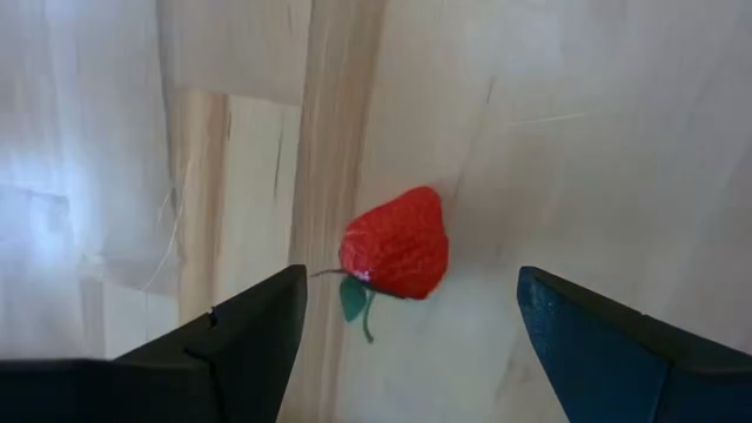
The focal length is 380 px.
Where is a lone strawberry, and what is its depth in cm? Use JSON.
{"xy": [398, 246], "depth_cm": 10.8}
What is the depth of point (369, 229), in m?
0.110
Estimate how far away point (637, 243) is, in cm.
12.5
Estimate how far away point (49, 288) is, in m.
0.161
